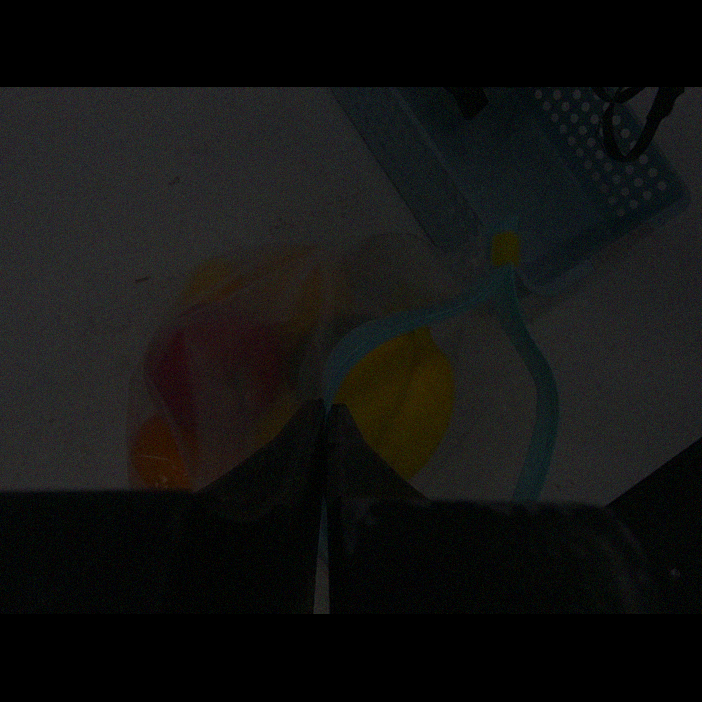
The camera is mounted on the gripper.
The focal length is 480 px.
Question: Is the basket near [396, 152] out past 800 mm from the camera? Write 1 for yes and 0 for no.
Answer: 0

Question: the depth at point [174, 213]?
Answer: 395 mm

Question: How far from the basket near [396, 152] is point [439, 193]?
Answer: 58 mm

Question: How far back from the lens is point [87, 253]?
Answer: 370 mm

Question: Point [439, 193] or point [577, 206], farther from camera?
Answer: point [577, 206]

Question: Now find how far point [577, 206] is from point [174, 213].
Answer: 397 mm

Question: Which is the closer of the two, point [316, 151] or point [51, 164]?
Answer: point [51, 164]

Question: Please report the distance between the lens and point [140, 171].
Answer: 396 mm

